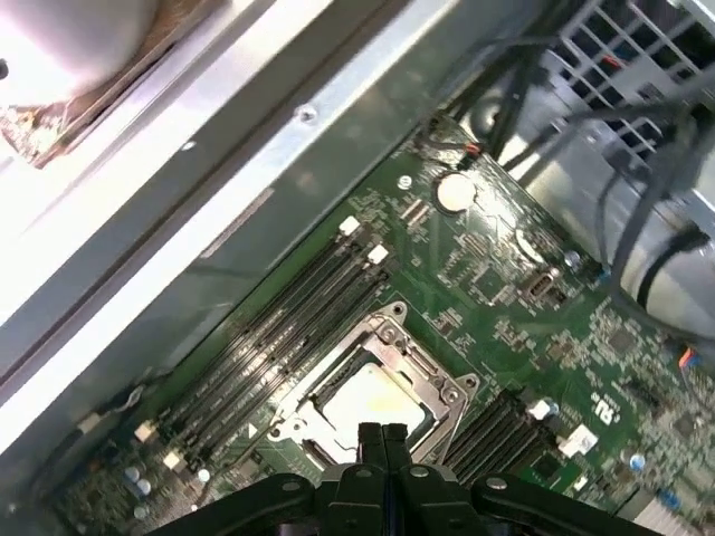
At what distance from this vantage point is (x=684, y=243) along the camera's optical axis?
9.79 inches

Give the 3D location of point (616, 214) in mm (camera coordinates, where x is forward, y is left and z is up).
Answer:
(257, -153, 34)

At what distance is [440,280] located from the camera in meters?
0.242

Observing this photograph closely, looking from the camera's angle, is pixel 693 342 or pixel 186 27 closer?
pixel 693 342

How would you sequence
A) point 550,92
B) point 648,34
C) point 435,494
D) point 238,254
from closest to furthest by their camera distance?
point 435,494 → point 238,254 → point 648,34 → point 550,92

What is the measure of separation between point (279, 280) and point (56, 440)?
0.394 ft

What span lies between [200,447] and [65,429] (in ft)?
0.242

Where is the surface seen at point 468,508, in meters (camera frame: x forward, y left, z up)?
(0.092, -0.024, -0.049)

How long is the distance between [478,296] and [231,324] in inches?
5.30

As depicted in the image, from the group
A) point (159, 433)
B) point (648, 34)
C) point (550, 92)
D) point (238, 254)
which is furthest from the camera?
point (550, 92)

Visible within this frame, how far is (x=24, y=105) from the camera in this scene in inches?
9.92

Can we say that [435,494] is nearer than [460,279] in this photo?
Yes

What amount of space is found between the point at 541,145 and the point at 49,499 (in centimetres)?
33.9

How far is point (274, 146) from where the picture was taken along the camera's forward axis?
93 millimetres

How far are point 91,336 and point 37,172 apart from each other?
0.234 m

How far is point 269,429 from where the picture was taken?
23.7 centimetres

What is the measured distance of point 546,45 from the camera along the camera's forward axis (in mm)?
237

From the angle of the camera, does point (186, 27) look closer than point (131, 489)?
No

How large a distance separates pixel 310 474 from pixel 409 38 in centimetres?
21.7

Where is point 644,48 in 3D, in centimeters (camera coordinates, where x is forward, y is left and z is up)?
(19.6, -12.9, 10.0)

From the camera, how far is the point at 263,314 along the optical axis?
0.237m

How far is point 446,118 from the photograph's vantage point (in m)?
0.243

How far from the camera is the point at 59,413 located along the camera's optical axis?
0.153 m
